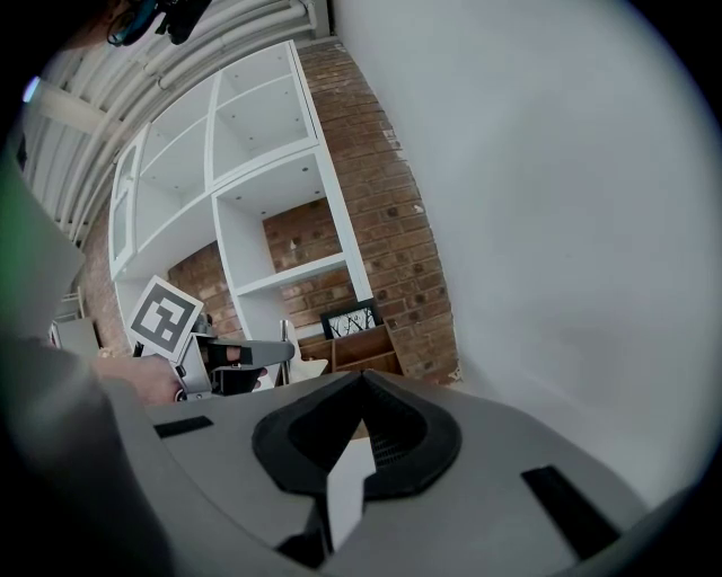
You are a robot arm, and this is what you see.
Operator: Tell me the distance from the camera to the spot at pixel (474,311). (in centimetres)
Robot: 51.2
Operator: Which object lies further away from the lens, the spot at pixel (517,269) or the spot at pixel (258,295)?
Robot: spot at pixel (258,295)
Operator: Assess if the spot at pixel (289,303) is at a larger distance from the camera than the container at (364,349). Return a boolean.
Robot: true
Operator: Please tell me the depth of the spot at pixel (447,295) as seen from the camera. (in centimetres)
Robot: 66.6
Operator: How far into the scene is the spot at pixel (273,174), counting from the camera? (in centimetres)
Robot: 32.2
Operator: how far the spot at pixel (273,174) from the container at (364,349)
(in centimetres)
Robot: 42.7
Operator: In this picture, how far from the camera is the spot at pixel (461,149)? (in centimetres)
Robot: 31.3
